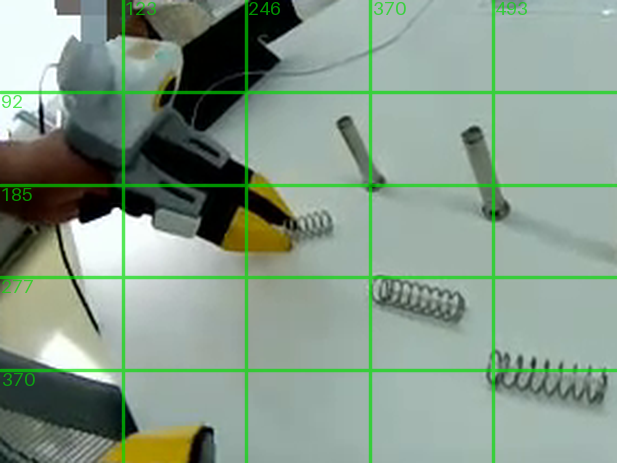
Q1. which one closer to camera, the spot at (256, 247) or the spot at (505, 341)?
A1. the spot at (505, 341)

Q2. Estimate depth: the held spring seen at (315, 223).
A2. 13.0 inches

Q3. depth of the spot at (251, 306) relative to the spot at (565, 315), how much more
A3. 4.8 inches

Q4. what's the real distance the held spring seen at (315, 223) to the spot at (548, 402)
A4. 8.2 inches

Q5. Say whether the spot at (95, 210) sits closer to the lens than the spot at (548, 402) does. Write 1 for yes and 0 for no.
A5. 0

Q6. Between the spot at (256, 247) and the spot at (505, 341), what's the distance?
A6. 7.1 inches

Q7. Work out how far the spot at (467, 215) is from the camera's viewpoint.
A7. 10.4 inches

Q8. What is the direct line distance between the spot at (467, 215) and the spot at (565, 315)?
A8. 3.8 inches

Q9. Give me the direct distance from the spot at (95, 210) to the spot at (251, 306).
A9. 5.3 inches

